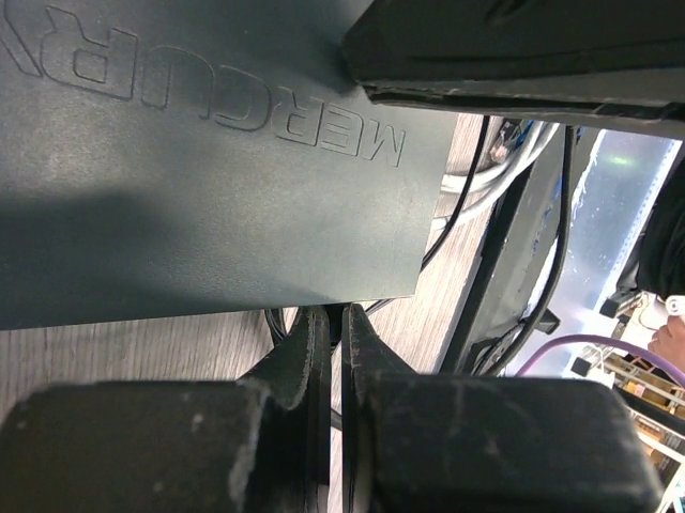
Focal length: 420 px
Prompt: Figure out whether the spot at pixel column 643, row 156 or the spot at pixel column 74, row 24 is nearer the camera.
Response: Going with the spot at pixel column 74, row 24.

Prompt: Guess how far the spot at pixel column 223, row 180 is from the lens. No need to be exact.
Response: About 93 mm from the camera.

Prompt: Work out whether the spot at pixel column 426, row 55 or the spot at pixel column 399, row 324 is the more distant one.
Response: It's the spot at pixel column 399, row 324.

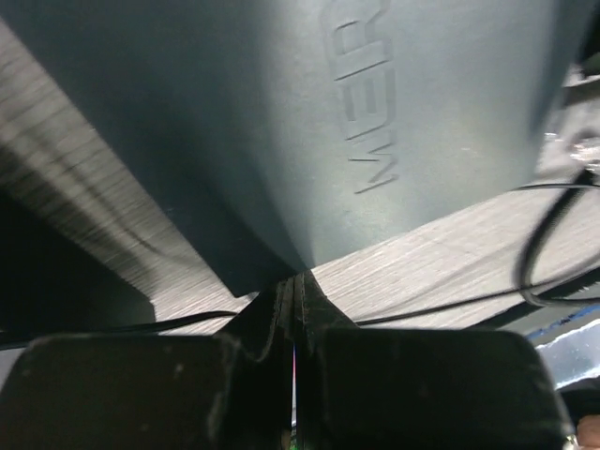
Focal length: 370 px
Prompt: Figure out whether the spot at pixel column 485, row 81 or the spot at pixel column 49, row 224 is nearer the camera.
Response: Going with the spot at pixel column 485, row 81.

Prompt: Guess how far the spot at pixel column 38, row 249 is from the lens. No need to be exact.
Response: About 96 mm from the camera.

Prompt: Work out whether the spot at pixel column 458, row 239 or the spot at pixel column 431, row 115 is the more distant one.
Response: It's the spot at pixel column 458, row 239.

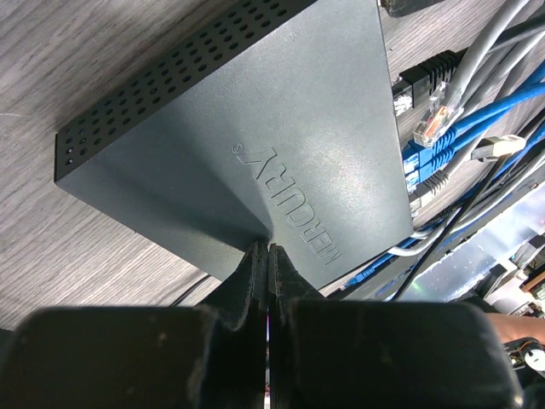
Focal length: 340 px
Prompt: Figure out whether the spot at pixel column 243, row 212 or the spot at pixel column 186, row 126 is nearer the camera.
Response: Going with the spot at pixel column 186, row 126.

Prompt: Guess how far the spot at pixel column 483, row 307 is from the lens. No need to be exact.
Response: About 898 mm from the camera.

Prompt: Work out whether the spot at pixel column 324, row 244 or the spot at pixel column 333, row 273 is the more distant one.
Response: It's the spot at pixel column 333, row 273.

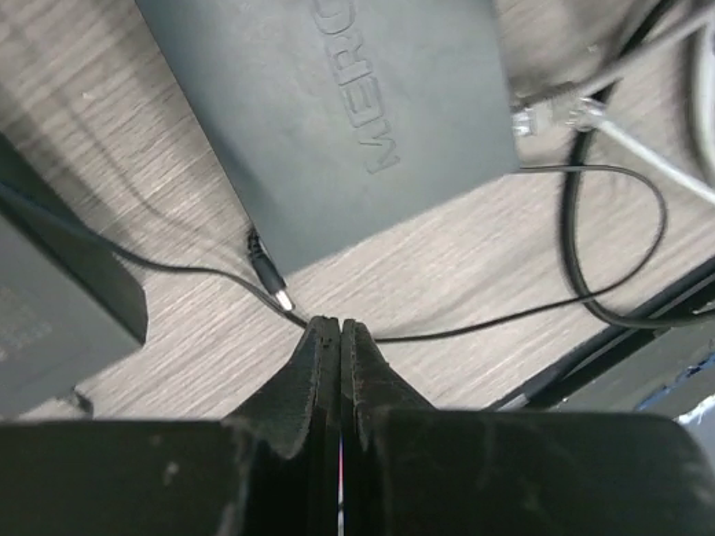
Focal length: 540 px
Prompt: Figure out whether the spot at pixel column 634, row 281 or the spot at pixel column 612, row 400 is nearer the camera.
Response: Going with the spot at pixel column 634, row 281.

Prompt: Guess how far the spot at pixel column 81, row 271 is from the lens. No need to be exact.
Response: About 172 mm from the camera.

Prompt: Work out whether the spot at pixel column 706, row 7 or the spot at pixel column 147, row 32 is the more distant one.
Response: It's the spot at pixel column 706, row 7.

